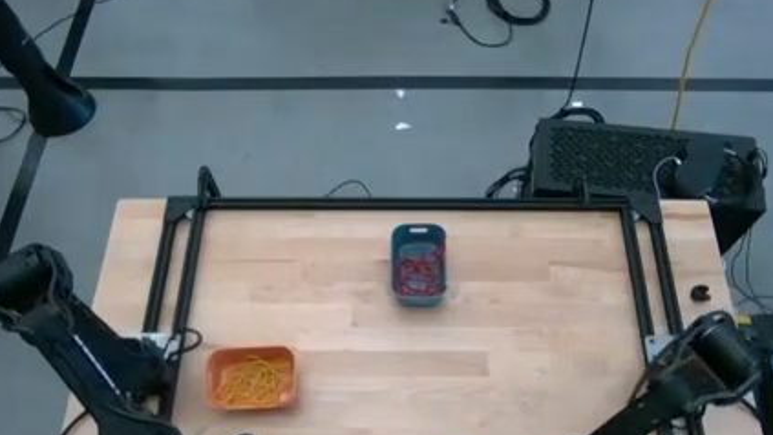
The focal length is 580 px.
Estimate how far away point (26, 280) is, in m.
0.690
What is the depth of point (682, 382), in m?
0.650
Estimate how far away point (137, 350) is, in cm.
90.0
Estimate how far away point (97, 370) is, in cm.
68.3
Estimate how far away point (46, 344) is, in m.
0.660
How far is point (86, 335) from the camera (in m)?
0.809
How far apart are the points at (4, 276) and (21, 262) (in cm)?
2.4
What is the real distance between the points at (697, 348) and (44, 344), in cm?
75.0
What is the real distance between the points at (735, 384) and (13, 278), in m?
0.844
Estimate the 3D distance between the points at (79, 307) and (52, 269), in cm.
8.8
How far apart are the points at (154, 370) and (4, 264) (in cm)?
28.7
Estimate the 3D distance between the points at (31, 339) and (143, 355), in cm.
25.0
